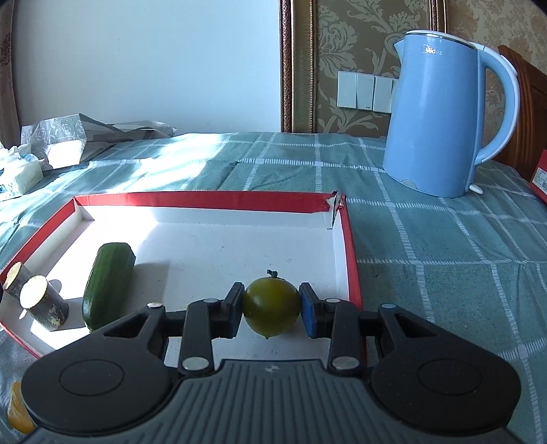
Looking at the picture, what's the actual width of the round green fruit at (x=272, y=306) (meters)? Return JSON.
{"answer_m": 0.031}
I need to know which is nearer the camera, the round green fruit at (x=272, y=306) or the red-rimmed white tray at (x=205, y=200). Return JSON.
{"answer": "round green fruit"}
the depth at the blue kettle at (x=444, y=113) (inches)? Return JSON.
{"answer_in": 9.9}
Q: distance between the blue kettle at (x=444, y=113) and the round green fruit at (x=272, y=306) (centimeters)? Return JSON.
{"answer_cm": 32.1}
